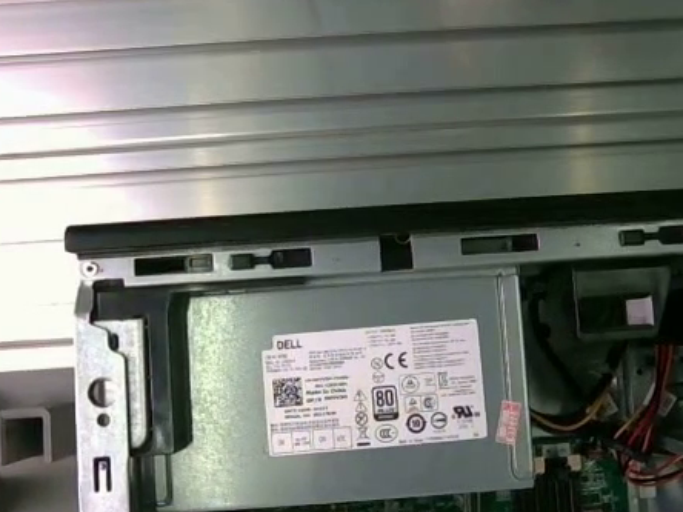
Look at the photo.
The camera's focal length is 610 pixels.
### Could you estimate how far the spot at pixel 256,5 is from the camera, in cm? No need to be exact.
41 cm

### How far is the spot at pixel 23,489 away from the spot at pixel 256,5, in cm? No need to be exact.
33 cm

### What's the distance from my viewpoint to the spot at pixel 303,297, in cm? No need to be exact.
22 cm

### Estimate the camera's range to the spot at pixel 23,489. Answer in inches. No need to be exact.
14 in

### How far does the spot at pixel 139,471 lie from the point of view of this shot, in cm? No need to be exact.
21 cm

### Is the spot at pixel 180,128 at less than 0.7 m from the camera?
yes

